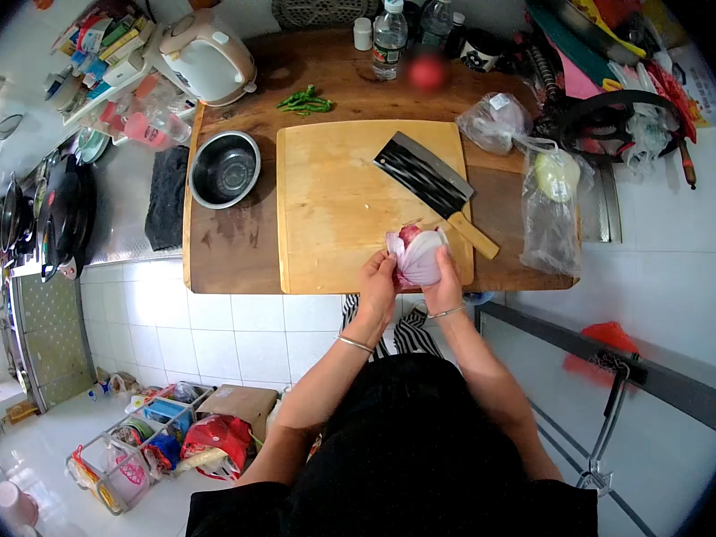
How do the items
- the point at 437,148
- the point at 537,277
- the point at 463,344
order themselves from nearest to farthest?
the point at 463,344 → the point at 437,148 → the point at 537,277

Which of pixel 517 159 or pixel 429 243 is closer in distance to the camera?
pixel 429 243

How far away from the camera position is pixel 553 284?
54.7 cm

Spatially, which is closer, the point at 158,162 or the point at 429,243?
the point at 429,243

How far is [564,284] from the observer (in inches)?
21.38

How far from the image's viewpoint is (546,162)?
46.0cm

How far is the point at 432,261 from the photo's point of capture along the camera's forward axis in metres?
0.403

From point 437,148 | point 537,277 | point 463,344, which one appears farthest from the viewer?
point 537,277

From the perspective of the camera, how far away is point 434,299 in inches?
16.65

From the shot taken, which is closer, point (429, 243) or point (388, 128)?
point (429, 243)

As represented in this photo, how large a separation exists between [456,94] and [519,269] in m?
0.437

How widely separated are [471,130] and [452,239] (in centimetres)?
23.9

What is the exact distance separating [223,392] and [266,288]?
1.052 meters

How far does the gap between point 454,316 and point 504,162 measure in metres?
0.386

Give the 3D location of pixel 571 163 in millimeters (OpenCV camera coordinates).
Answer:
(478, -236, 442)

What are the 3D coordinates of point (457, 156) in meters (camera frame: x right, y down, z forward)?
(0.202, -0.225, 0.495)

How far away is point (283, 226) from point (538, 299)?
1.096 metres

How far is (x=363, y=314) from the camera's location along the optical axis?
38.2 cm

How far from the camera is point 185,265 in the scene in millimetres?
536

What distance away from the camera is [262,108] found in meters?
0.524

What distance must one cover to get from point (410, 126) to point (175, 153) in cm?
56.9

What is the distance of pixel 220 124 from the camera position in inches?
20.71

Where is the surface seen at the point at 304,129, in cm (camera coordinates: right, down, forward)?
(-10.3, -27.7, 49.0)
